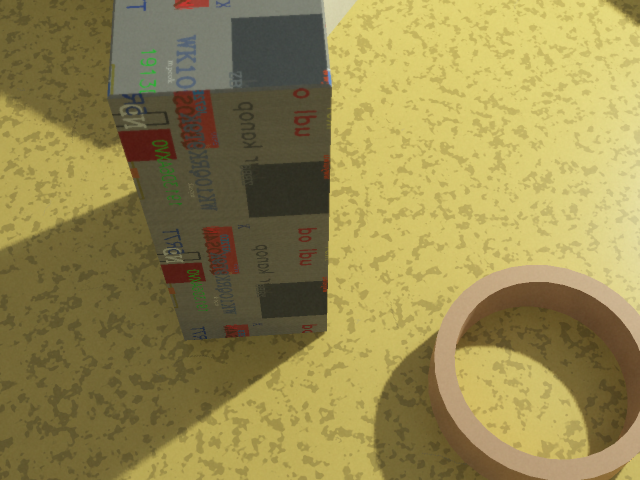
<question>Distance, the box at (230, 156) to point (294, 64)?</question>
<answer>38 mm</answer>
<question>Distance, point (439, 195) to point (174, 211)?</question>
<answer>168 mm</answer>
<question>Distance, point (278, 84) to point (21, 353)?</question>
<answer>204 mm</answer>
